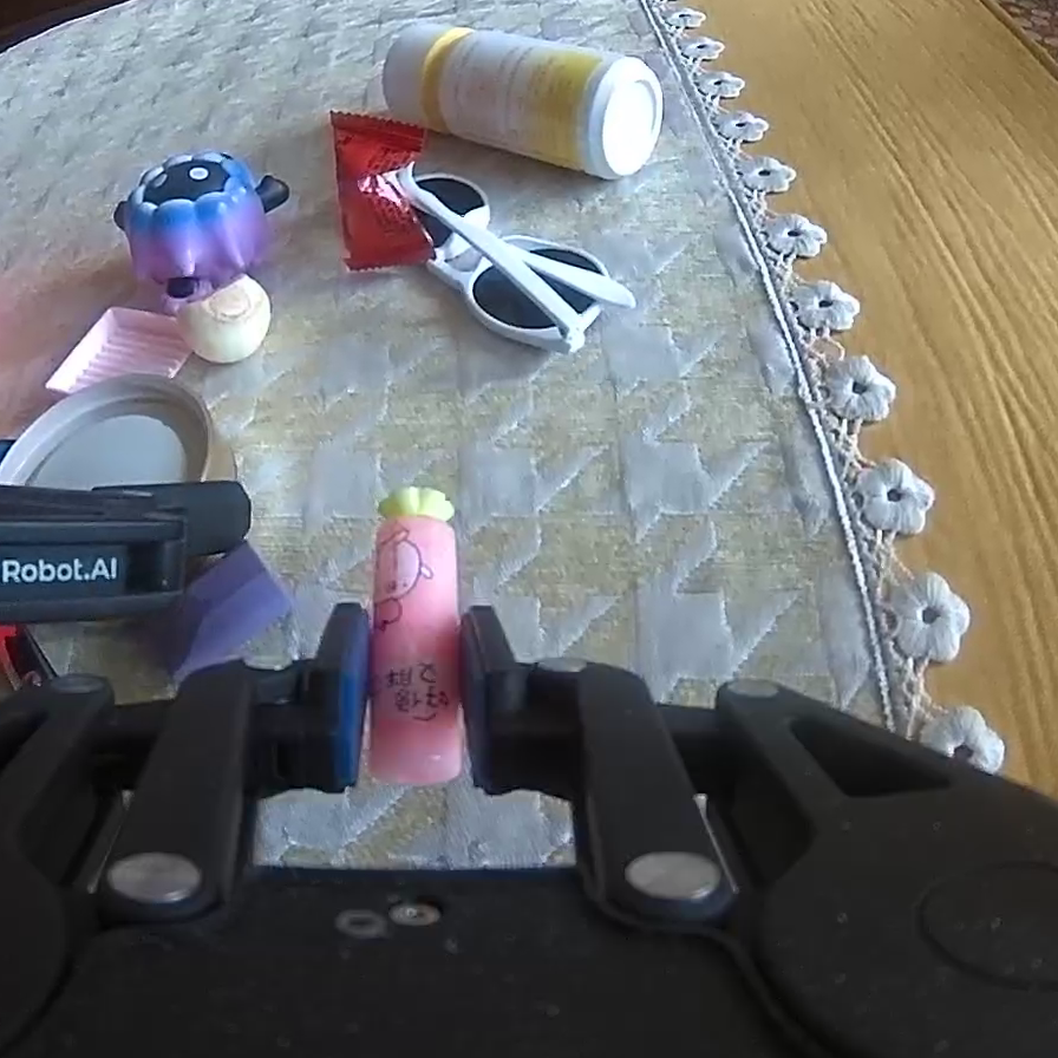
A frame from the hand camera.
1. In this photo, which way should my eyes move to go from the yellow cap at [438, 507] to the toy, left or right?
Left.
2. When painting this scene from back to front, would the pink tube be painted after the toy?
Yes.
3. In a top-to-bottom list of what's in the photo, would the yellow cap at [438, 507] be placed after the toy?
Yes.
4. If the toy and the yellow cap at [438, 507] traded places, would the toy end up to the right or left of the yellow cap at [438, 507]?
Right.
